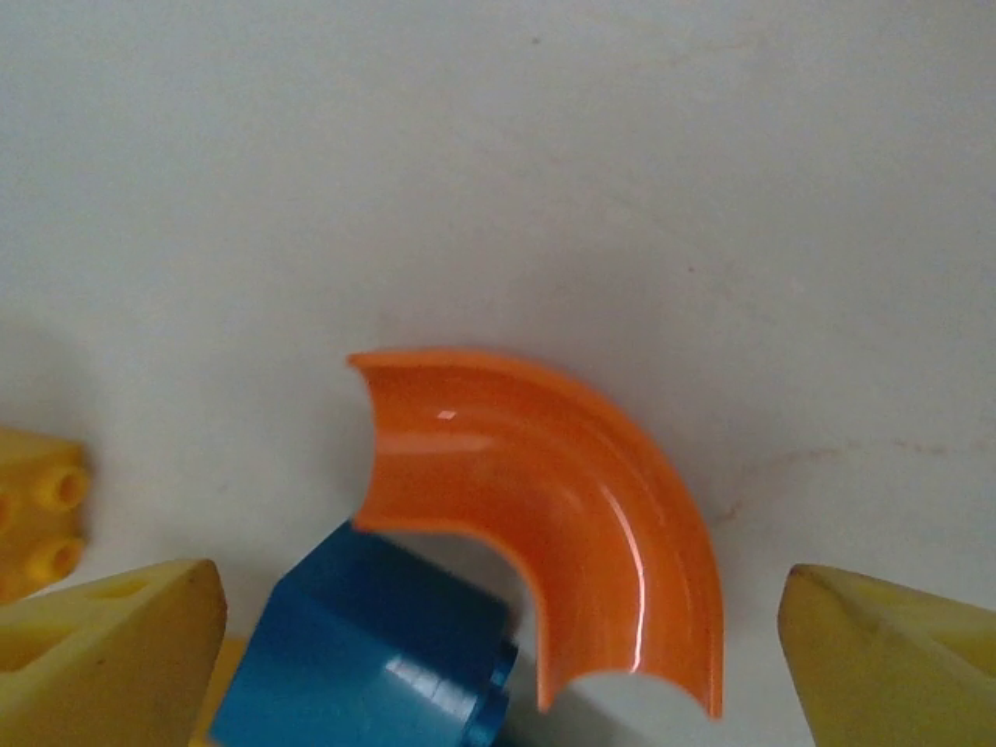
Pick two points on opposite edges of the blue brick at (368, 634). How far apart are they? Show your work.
Real size ≈ 4.4 cm
Endpoints: (252, 634), (506, 634)
Apparent size = 506 − 252 = 254 px
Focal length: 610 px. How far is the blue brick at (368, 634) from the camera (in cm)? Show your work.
Distance from the camera = focal length × real size / apparent size = 610 × 4.4 / 254 = 10.6 cm
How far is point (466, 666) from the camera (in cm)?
9.9
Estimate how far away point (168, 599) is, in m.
0.08
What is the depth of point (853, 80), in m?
0.11
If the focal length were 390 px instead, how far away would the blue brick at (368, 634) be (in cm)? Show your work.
Distance from the camera = focal length × real size / apparent size = 390 × 4.4 / 254 = 6.8 cm
